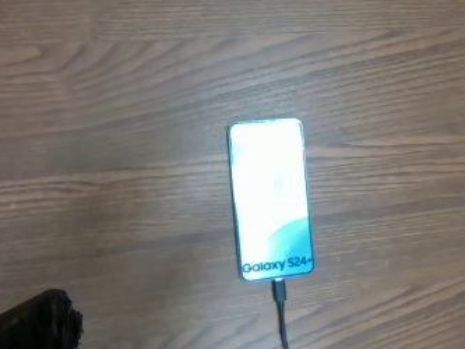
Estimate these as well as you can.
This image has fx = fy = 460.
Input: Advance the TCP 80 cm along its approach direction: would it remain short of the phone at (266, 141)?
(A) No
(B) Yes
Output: A
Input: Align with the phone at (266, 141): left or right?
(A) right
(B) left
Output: B
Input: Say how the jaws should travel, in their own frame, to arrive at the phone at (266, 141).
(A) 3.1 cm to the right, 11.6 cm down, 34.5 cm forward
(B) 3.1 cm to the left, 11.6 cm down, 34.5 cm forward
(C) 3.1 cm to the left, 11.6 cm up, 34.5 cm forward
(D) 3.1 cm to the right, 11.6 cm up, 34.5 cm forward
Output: B
